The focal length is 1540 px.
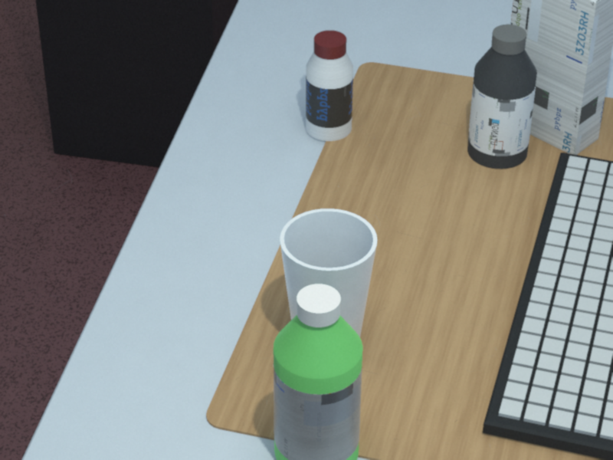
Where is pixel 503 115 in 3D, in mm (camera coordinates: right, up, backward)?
(177, 103, -1381)

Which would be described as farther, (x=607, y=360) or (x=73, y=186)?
(x=73, y=186)

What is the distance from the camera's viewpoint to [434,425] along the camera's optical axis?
1167 millimetres

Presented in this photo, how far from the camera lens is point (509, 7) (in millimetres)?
1647

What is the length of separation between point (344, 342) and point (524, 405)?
0.593 ft

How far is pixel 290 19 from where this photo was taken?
63.99 inches

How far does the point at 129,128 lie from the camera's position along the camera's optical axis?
8.370 ft

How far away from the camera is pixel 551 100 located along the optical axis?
1.421 metres

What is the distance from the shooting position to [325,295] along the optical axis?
41.54 inches

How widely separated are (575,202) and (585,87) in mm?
110

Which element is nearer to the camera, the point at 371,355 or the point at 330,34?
the point at 371,355

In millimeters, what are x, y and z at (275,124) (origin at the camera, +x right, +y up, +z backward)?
(-30, 101, -1477)

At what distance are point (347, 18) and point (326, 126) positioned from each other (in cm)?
22.6

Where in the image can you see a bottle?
(317, 381)

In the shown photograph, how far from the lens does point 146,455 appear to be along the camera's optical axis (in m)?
1.146

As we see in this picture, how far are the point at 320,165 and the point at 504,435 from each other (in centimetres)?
36.9

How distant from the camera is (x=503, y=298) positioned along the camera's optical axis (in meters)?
1.280
